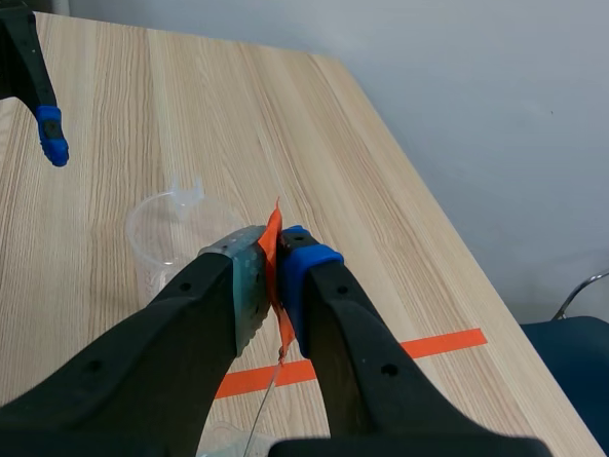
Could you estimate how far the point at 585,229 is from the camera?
3.052 ft

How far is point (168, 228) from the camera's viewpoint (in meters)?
0.444

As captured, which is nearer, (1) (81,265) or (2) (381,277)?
(1) (81,265)

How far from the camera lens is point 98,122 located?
1.734 ft

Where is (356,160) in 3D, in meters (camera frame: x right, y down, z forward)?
(0.083, -0.107, 0.637)

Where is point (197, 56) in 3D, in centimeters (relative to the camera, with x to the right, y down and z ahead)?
(-18.9, -30.5, 71.8)

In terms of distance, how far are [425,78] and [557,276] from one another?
2.125ft

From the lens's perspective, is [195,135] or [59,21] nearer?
[195,135]

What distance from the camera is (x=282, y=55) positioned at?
81.2 cm

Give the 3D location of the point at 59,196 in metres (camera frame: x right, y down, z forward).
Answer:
(-0.263, -0.034, 0.434)

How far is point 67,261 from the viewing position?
1.269ft

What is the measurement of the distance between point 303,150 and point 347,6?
0.360 m

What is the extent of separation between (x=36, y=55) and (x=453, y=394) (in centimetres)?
44.5

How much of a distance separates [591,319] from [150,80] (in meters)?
1.085

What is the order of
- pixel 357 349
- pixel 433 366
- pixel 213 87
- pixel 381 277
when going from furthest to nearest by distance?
pixel 213 87
pixel 381 277
pixel 433 366
pixel 357 349

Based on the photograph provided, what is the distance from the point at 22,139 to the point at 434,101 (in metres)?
0.727

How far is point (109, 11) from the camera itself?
0.913 m

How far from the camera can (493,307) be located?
508mm

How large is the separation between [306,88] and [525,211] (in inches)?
23.68

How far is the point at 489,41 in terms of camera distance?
0.742 metres

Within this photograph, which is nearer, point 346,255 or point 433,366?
point 433,366

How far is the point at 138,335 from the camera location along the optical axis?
71mm

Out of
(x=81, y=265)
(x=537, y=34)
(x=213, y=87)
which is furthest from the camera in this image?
(x=537, y=34)
